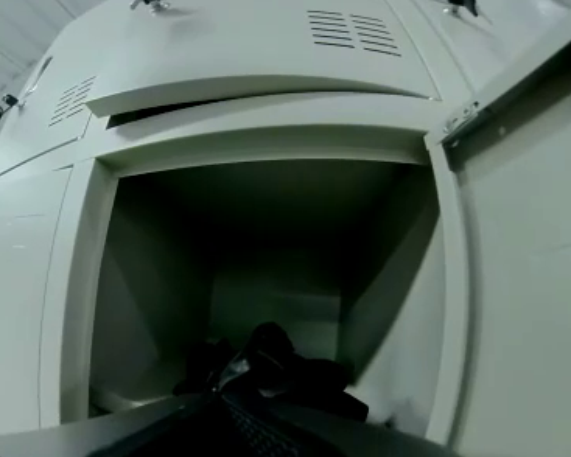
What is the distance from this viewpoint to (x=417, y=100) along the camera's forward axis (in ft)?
0.47

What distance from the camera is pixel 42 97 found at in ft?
0.65

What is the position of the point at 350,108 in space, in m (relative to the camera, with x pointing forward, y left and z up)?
(0.143, -0.042, 0.074)

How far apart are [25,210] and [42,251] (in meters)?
0.06

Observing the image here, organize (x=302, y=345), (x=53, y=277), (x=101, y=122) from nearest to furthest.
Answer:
(x=53, y=277)
(x=101, y=122)
(x=302, y=345)

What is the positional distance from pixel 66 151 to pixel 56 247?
0.317 ft

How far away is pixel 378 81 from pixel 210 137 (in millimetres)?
115

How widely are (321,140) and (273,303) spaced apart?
379 mm

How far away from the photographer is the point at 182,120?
0.15m

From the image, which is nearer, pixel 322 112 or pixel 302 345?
pixel 322 112

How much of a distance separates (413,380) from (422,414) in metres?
0.03

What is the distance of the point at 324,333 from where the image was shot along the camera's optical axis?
1.462 ft

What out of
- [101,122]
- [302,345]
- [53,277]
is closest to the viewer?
[53,277]

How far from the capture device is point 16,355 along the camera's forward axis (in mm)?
90

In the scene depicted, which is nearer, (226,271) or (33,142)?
(33,142)

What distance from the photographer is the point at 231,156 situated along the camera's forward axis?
16.3 cm

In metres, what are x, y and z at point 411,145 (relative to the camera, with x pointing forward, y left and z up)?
(0.151, -0.083, 0.055)

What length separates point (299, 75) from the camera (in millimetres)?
143

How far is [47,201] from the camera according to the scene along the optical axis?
138 mm

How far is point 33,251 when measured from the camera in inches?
4.80

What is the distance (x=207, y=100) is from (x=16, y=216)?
211 millimetres

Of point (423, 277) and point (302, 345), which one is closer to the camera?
point (423, 277)

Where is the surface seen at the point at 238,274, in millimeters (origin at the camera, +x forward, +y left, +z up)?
(485, 98, -97)
